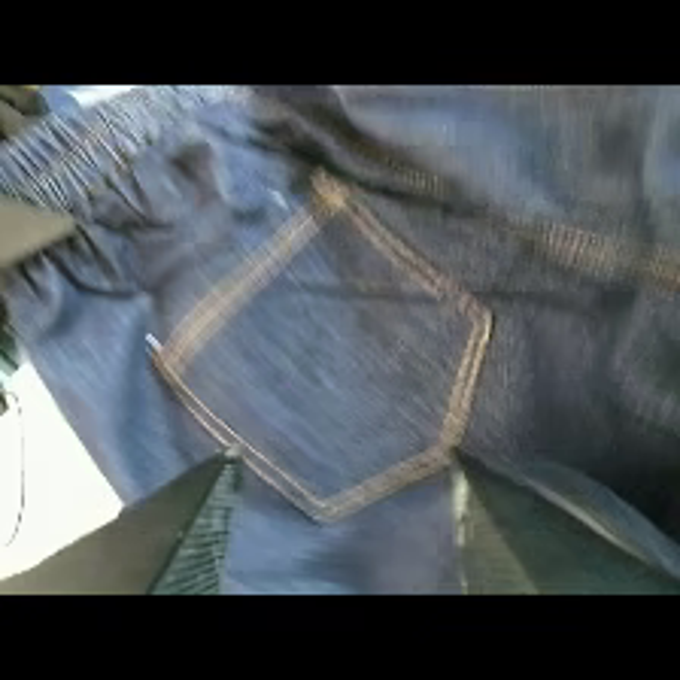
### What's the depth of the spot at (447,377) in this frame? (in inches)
11.7in.

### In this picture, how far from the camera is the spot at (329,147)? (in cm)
34.9cm.

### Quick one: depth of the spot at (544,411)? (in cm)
27.9cm.

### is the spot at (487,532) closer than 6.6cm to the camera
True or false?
False.

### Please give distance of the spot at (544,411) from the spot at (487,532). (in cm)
14.9cm.

